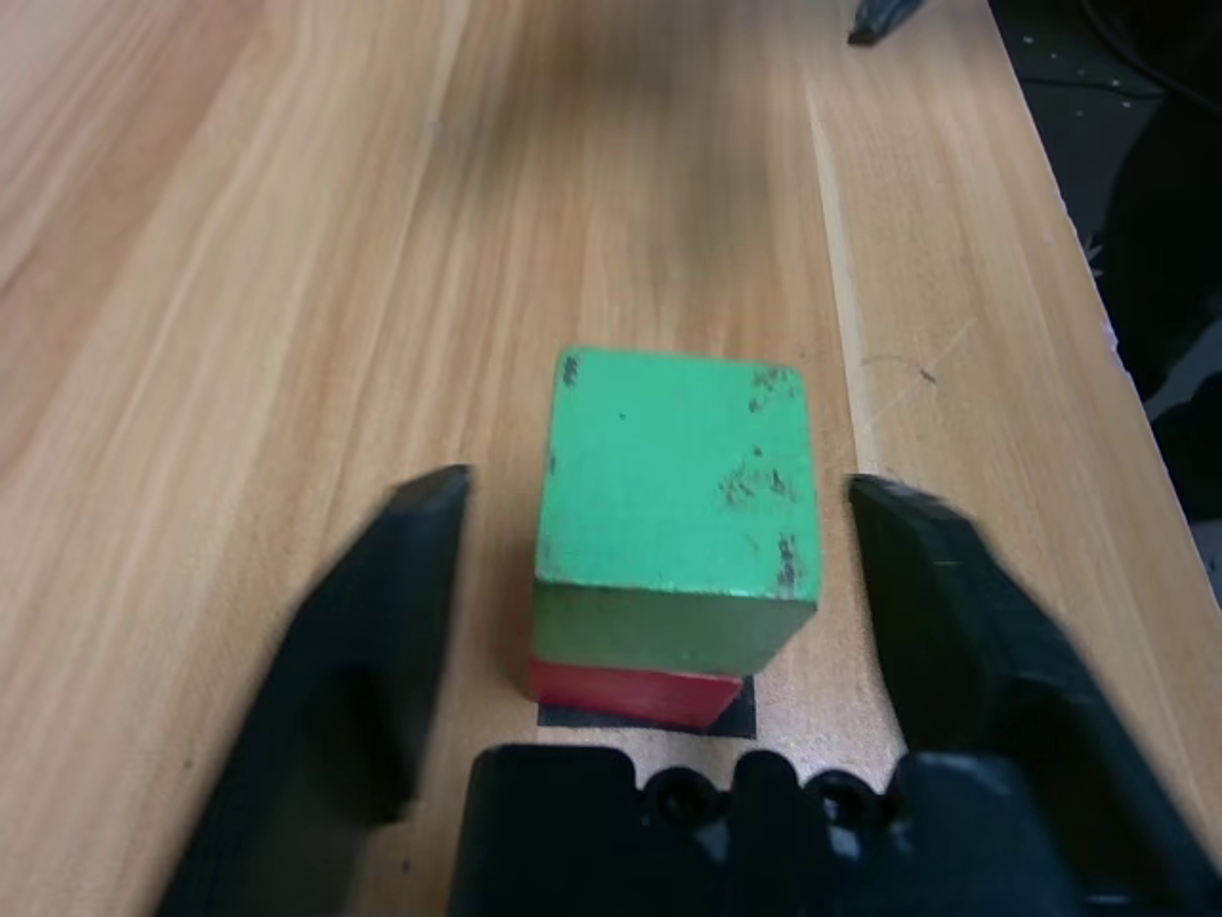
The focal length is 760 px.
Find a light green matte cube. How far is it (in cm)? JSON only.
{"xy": [676, 553], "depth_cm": 10.4}
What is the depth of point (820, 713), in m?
0.172
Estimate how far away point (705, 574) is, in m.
0.102
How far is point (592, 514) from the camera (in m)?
0.106
